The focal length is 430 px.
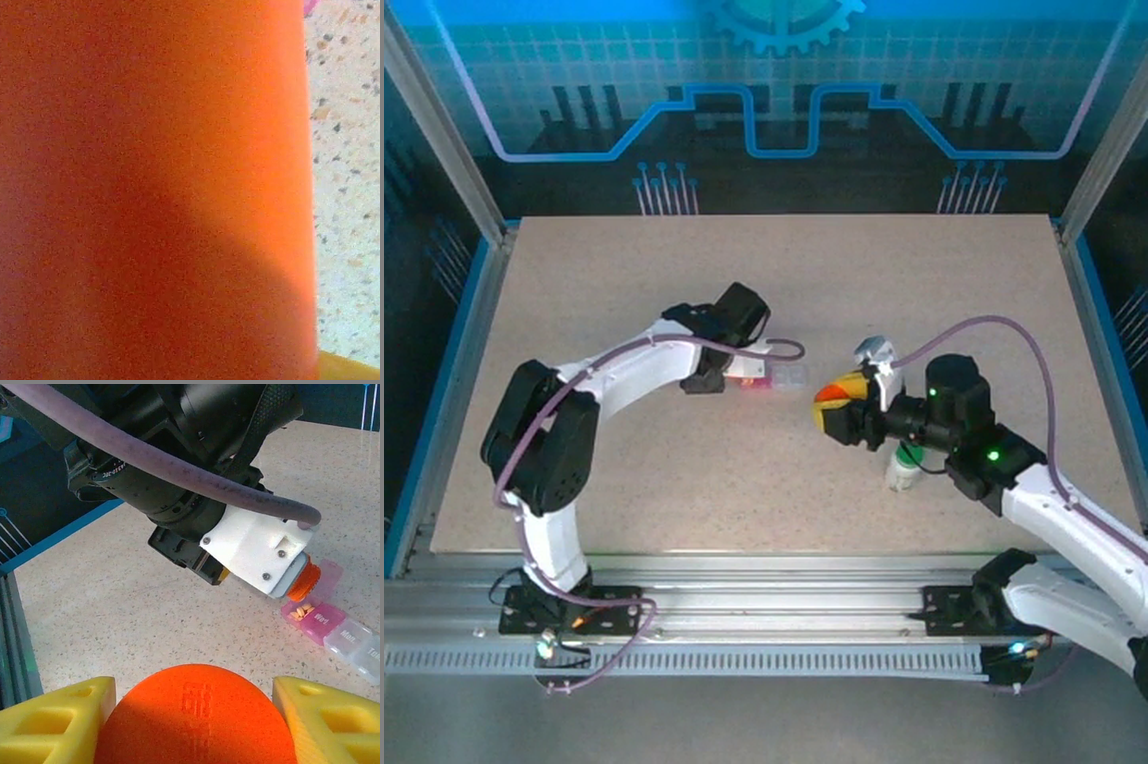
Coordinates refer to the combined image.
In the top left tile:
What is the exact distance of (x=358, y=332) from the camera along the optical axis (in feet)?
0.53

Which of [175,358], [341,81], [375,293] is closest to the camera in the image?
[175,358]

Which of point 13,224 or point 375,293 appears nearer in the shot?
point 13,224

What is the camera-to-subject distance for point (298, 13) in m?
0.07

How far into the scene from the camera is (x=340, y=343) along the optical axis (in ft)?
0.56

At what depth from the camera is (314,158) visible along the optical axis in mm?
134

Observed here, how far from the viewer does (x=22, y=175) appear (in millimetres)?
51

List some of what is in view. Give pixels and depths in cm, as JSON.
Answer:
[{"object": "orange translucent plastic pill bottle", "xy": [135, 215], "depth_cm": 5.0}]

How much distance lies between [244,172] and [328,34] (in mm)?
77

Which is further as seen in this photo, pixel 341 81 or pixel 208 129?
pixel 341 81

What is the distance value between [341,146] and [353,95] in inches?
0.60

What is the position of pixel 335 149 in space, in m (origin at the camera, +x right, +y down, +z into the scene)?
(0.042, -0.012, 0.131)

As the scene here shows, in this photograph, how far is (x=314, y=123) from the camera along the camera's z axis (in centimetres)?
12.9

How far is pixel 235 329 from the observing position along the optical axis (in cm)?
5.2

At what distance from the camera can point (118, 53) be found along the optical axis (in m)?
0.05

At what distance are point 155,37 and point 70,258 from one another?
29mm

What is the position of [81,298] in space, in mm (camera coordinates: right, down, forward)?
(-13, 13, 48)
